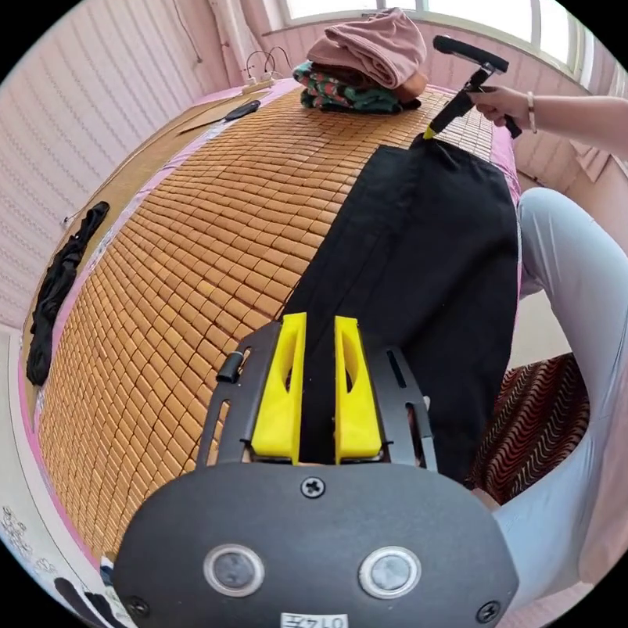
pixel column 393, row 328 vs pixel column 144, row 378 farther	pixel column 144, row 378
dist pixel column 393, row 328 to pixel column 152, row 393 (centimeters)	37.7
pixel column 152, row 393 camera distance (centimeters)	29.0
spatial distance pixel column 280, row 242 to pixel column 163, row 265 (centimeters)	26.4
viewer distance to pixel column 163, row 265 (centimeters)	39.3
